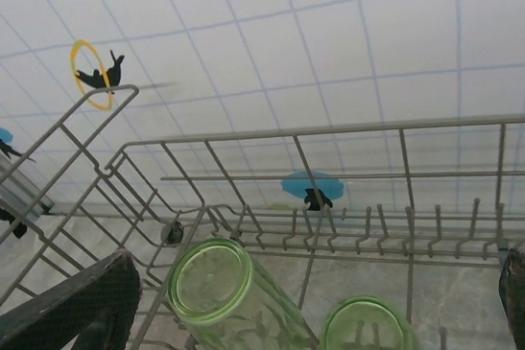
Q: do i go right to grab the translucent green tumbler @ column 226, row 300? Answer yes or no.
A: No
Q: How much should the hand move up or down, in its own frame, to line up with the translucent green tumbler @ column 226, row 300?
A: Down: 5.4 in
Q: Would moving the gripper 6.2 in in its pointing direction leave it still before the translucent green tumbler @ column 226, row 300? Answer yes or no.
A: No
